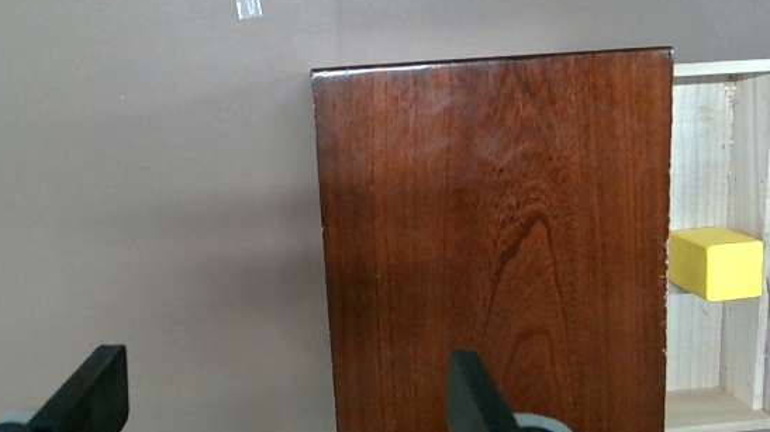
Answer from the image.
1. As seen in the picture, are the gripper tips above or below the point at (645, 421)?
above
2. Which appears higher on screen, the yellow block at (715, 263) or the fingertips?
the yellow block at (715, 263)
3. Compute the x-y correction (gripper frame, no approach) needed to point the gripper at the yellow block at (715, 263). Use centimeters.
right 33.5; down 5.3
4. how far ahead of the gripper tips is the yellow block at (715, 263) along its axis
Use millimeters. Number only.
281
